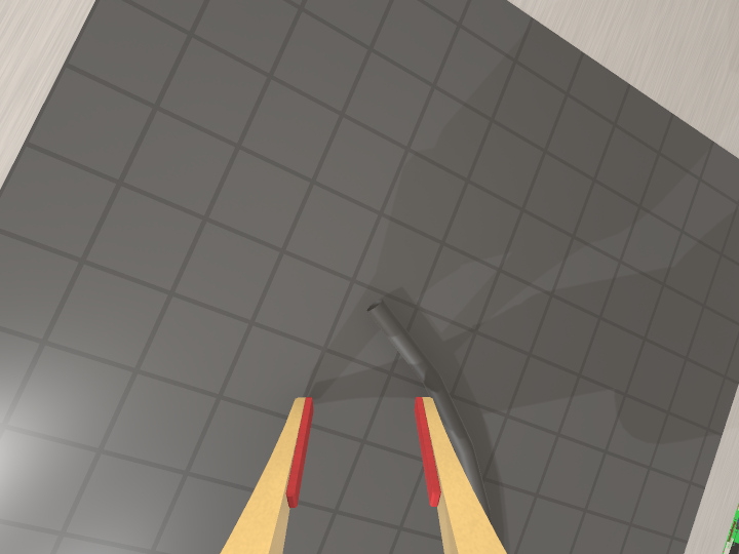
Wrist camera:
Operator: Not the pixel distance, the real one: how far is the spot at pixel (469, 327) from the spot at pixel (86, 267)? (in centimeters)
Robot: 12.5 cm
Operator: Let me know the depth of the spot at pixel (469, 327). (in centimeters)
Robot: 11.5 cm
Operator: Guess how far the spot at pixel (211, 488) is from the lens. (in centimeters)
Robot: 9.8 cm
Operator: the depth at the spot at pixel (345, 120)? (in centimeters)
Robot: 10.4 cm
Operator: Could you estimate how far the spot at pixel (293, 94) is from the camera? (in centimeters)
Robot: 10.1 cm
